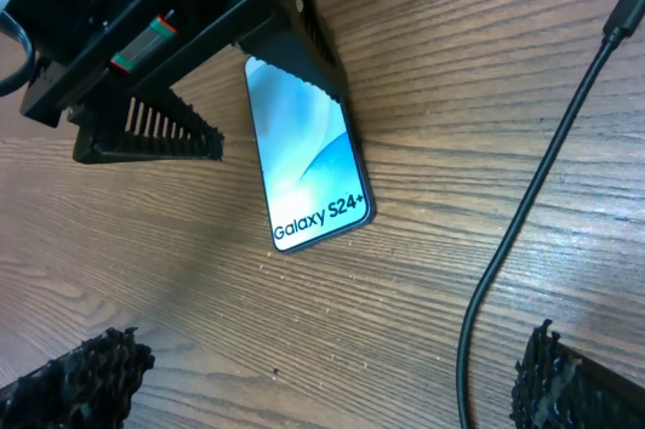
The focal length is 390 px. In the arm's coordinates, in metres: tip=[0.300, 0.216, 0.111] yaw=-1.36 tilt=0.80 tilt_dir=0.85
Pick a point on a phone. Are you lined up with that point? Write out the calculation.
Phone: at (317, 187)
Where the gripper would land if lowered vertically: (461, 318)
Offset right in the image ≈ -0.084 m
Offset up in the image ≈ 0.076 m
Image right, in the arm's axes = (cos(yaw), sin(yaw)) = (cos(-1.36), sin(-1.36)) = (0.209, -0.978)
Image up, in the arm's axes = (-sin(yaw), cos(yaw)) = (0.978, 0.209)
Move = offset right · image right + offset up · image up = -0.084 · (0.209, -0.978) + 0.076 · (0.978, 0.209) = (0.057, 0.098) m
Goal = tip + move = (0.300, 0.216) + (0.057, 0.098) = (0.357, 0.314) m
Length of the move = √(0.057² + 0.098²) = 0.113 m
Lined up (within 0.02 m)? 0.113 ≥ 0.02, so no
